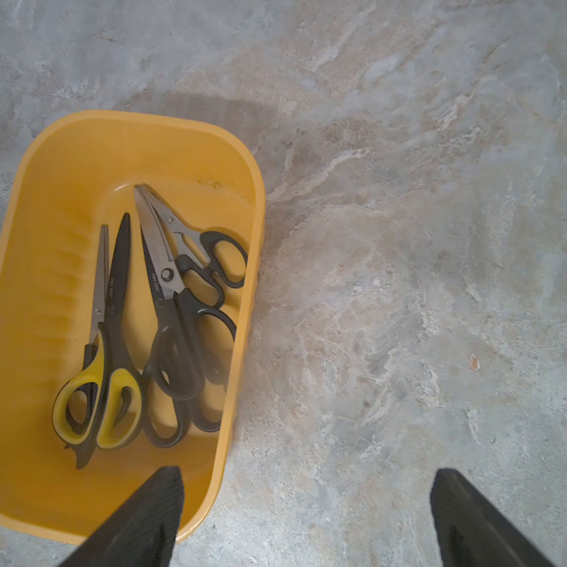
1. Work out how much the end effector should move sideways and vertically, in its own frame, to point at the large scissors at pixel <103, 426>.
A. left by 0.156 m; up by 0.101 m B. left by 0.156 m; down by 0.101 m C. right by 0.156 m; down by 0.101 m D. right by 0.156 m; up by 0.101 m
B.
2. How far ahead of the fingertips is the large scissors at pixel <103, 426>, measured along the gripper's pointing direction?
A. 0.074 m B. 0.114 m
B.
